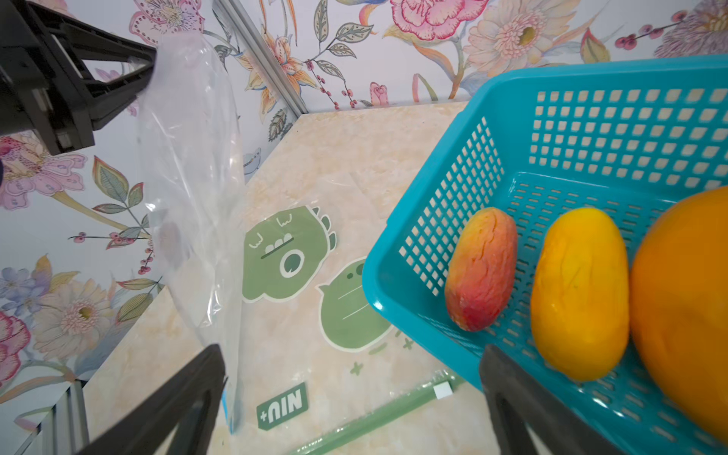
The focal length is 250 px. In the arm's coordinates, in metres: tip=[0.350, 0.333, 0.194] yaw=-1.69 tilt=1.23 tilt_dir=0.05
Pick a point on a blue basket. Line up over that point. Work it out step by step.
Blue basket: pixel (433, 165)
Going straight down, the gripper lands at: (447, 420)
Gap right in the image ≈ 0.046 m (measured in the arm's xy plane; from this camera angle, the point appears left of the landing spot)
Gap up in the image ≈ 0.168 m
Image right, in the arm's axes = (cos(yaw), sin(yaw)) = (cos(-1.69), sin(-1.69)) = (-0.119, -0.993)
Image up, in the arm's axes = (-sin(yaw), cos(yaw)) = (0.993, -0.119)
Move = gap right * image right + gap up * image up = 0.046 * (-0.119, -0.993) + 0.168 * (0.993, -0.119) = (0.161, -0.066) m
Goal = tip + move = (0.350, 0.333) + (0.161, -0.066) = (0.511, 0.267) m
Length of the move = sqrt(0.161^2 + (-0.066)^2) = 0.174 m
Lined up to begin with (within 0.02 m)? 0.174 >= 0.02, so no
